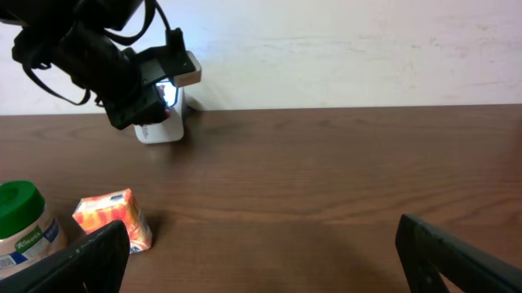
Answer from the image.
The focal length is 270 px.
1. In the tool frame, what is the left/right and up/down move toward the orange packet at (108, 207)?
146 millimeters left, 89 millimeters down
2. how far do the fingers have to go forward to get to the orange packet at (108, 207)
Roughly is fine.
roughly 133 millimeters
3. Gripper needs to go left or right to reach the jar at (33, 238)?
left
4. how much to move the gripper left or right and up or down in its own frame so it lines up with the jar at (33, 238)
225 millimeters left, 122 millimeters down
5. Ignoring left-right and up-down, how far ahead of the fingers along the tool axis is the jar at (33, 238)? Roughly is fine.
roughly 125 millimeters
